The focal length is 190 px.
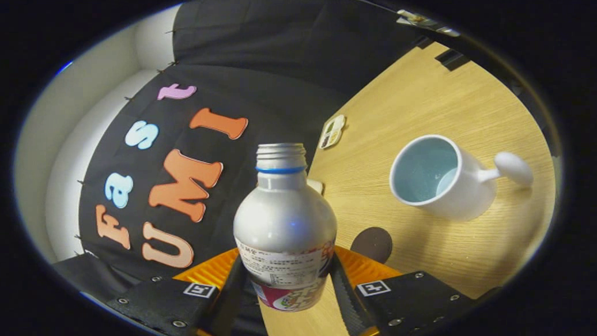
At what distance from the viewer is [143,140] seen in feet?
1.824

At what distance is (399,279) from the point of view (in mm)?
68

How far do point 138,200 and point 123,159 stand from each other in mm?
211

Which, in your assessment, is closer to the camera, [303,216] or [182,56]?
[303,216]

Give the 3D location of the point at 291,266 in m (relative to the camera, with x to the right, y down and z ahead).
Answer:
(-0.003, 0.061, 0.089)

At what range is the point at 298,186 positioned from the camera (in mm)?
101

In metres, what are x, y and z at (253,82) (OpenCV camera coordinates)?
(-0.176, -0.417, 0.700)

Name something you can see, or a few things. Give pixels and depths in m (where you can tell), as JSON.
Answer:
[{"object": "bottle", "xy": [285, 226], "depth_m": 0.088}, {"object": "dark round coaster", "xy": [372, 244], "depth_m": 0.215}, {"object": "white cup", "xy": [441, 177]}, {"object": "wooden counter", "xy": [426, 111], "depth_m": 0.208}]

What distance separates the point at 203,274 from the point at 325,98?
81.4cm

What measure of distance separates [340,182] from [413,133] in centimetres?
18.3

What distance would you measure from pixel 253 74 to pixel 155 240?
0.874 metres

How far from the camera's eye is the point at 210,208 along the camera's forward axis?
0.603 metres

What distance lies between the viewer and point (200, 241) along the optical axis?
574mm

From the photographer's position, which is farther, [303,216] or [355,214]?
[355,214]

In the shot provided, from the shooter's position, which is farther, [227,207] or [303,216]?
[227,207]

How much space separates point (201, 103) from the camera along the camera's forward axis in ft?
2.098

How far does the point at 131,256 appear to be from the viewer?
1.516ft

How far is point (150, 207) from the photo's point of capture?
0.532 metres
